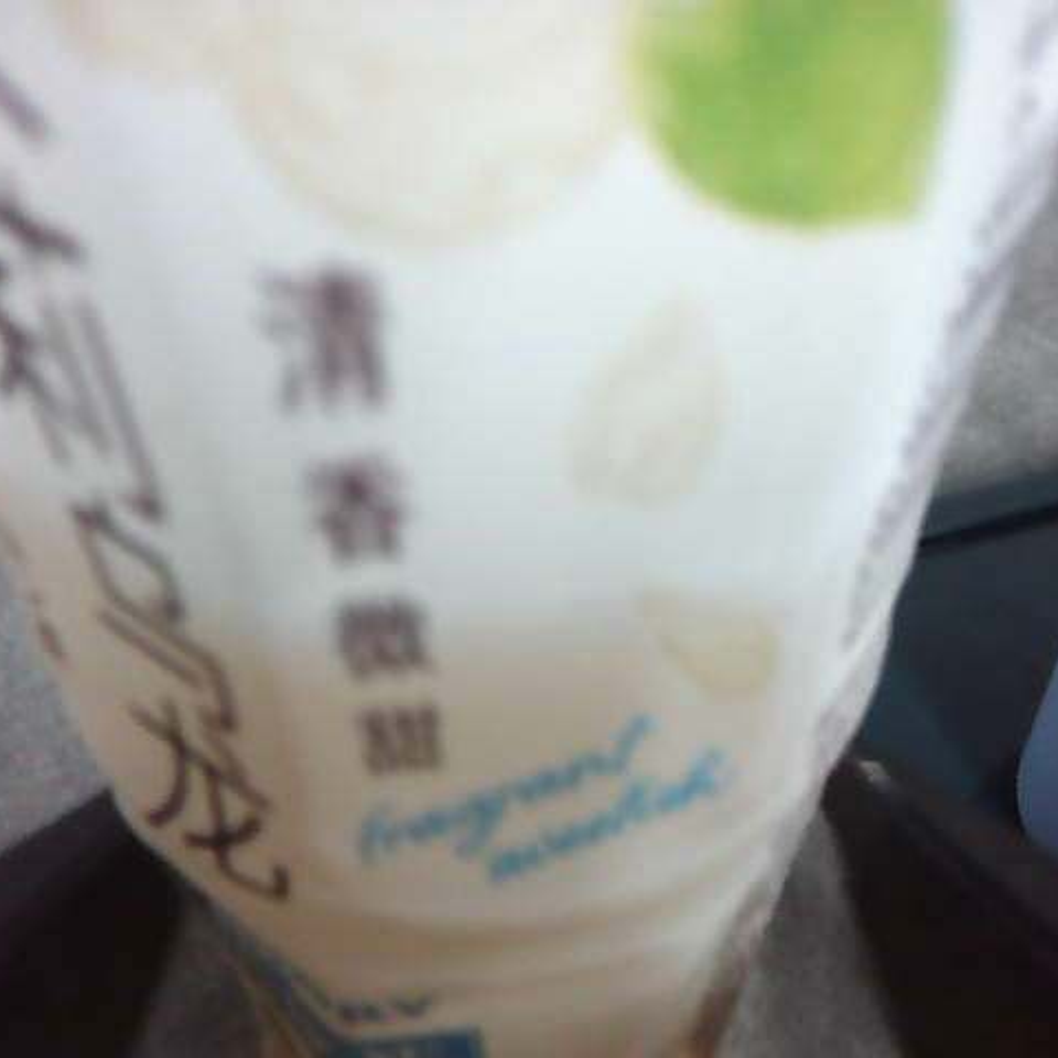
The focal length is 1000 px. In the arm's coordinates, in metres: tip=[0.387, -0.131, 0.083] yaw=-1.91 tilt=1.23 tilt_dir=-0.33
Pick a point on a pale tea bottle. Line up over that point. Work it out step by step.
Pale tea bottle: at (457, 508)
Spot straight below the gripper: (534, 980)
Gap right in the image: about -0.002 m
Gap up in the image: about -0.041 m (as if seen from straight overhead; perspective puts the point's pixel above the landing spot)
Image right, in the arm's axes = (cos(yaw), sin(yaw)) = (cos(-1.91), sin(-1.91)) = (-0.333, -0.943)
Image up, in the arm's axes = (-sin(yaw), cos(yaw)) = (0.943, -0.333)
Move = gap right * image right + gap up * image up = -0.002 * (-0.333, -0.943) + (-0.041) * (0.943, -0.333) = (-0.038, 0.016) m
New position = tip + move = (0.387, -0.131) + (-0.038, 0.016) = (0.349, -0.115) m
Length of the move = sqrt((-0.038)^2 + 0.016^2) = 0.041 m
Already lined up (within 0.02 m)? 0.041 >= 0.02, so no
